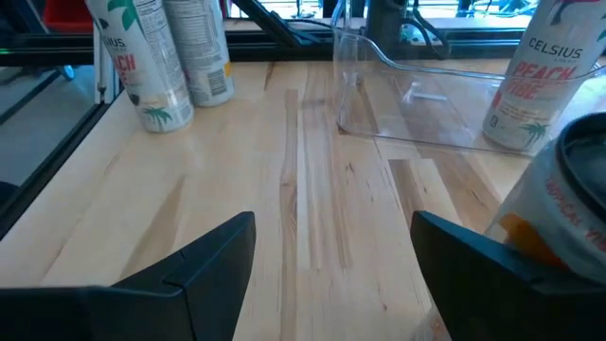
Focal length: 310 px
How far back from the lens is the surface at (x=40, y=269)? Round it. 9 in
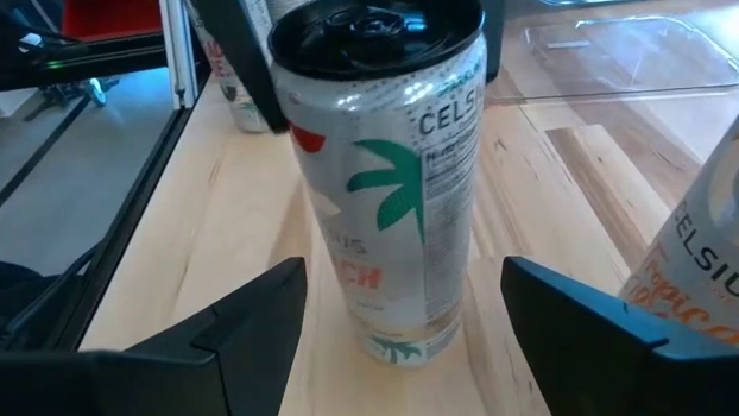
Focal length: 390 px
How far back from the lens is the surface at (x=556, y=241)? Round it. 9 in
